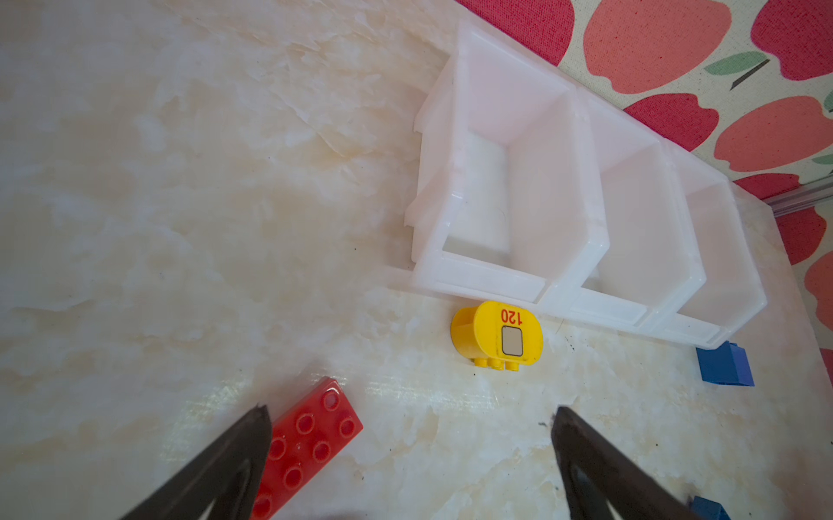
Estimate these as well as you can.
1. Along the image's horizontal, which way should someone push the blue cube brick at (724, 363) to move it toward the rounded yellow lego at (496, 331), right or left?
Left.
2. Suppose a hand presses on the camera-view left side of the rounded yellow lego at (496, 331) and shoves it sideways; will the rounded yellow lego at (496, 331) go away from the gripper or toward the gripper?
Away from the gripper.
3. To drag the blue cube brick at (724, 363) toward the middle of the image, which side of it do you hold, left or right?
Left.
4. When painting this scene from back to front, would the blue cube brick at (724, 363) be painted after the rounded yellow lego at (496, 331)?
No.
